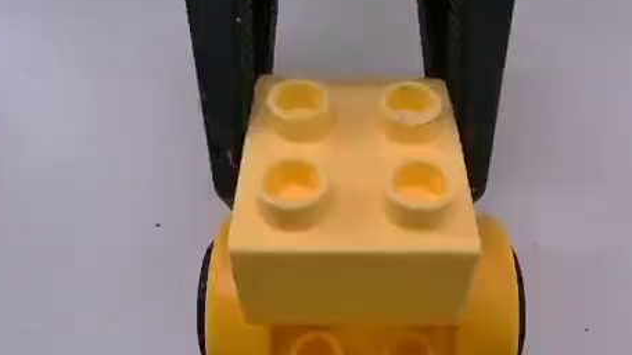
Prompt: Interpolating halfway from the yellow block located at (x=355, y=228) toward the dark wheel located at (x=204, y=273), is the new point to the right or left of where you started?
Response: left

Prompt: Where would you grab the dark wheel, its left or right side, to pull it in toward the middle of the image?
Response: right

